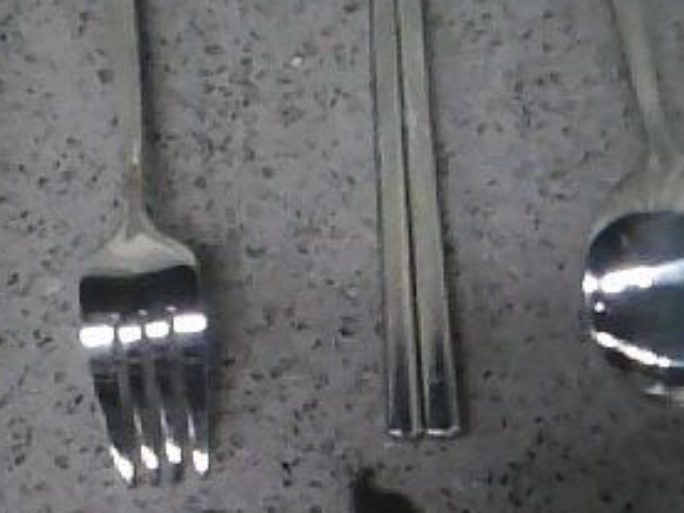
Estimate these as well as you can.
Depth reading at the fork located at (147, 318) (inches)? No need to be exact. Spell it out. nine inches
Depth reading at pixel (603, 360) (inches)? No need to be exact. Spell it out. ten inches
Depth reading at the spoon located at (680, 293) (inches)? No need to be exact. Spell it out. nine inches
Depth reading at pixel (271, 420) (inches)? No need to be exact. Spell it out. ten inches
